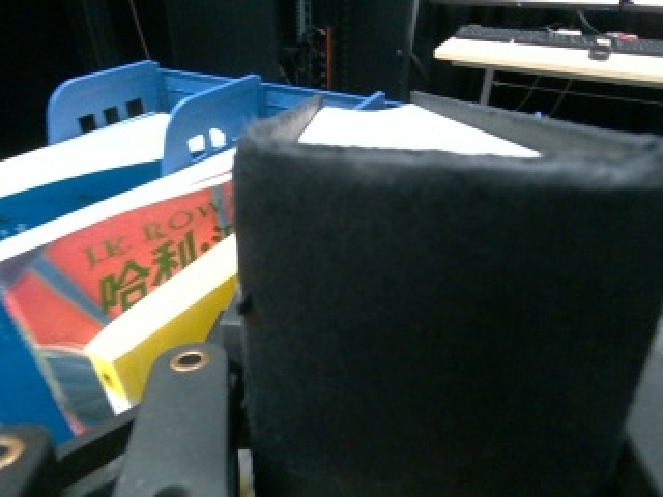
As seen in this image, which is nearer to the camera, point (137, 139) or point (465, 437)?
point (465, 437)

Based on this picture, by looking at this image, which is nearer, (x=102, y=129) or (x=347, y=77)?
(x=102, y=129)

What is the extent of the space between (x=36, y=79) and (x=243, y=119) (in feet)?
4.004

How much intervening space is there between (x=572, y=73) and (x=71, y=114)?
1.342 meters

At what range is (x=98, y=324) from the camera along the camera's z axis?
0.201 metres

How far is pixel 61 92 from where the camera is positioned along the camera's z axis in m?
0.253

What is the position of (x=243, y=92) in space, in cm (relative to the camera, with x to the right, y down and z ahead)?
(-5.2, -9.3, 26.8)

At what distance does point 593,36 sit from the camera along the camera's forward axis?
146.3cm

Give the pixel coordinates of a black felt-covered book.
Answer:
(460,311)

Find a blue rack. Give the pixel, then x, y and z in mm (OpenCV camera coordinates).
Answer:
(212,114), at (-65, -74, 249)

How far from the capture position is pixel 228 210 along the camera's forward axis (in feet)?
0.754

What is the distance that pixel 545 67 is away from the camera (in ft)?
4.115

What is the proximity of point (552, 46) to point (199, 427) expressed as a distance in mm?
1641

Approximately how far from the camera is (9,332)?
0.753ft

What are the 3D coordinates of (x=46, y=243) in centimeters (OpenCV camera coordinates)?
(-11.1, -0.2, 17.7)

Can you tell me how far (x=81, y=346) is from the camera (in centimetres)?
19.6

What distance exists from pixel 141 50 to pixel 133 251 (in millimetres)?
1221

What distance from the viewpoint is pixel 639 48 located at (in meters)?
1.347

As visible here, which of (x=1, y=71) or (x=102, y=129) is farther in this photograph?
(x=1, y=71)
